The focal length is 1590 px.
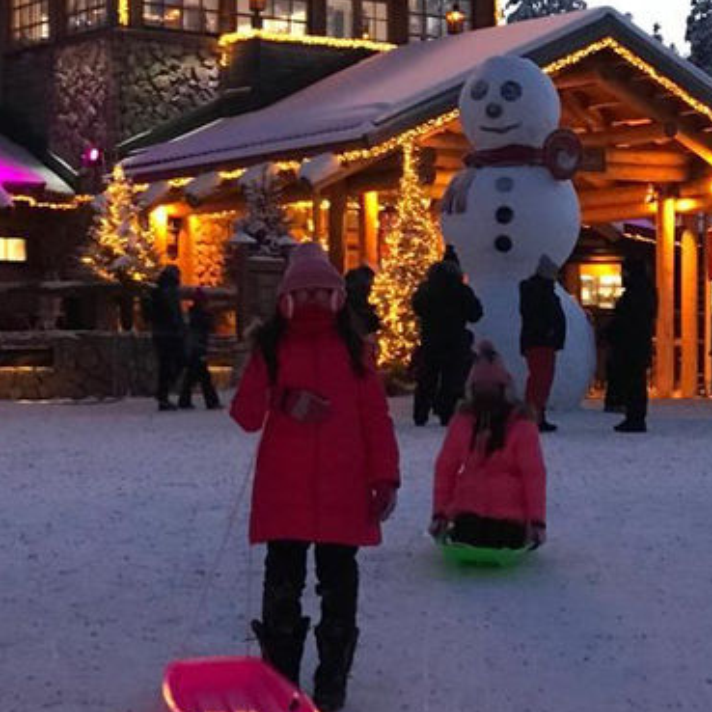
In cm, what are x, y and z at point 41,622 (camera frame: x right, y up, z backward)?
(-120, -102, -604)

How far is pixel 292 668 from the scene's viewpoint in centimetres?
504

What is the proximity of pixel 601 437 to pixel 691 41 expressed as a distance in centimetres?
5184

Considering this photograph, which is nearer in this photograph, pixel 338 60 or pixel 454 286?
pixel 454 286

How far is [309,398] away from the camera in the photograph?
4903 mm

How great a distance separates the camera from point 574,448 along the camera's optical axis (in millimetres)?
12639

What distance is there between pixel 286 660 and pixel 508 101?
11.0m

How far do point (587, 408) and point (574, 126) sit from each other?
4.21 metres

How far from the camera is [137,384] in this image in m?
20.2

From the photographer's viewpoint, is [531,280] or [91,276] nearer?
[531,280]

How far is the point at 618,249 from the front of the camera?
29.4m

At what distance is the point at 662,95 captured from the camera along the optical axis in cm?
1935

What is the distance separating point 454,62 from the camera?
19.2m

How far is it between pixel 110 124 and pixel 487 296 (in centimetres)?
963

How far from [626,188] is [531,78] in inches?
250

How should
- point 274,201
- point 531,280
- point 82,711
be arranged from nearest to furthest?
point 82,711
point 531,280
point 274,201

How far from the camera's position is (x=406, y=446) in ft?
41.0

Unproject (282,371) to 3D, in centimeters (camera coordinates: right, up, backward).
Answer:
(-23, -5, -500)

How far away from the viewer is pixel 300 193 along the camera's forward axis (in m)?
20.0

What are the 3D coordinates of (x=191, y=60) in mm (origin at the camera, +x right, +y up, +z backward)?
(-2422, 4356, -23512)

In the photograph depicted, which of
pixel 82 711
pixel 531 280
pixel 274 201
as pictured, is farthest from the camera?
pixel 274 201

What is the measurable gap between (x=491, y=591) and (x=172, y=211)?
53.3 ft

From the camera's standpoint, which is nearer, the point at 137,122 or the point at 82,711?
the point at 82,711
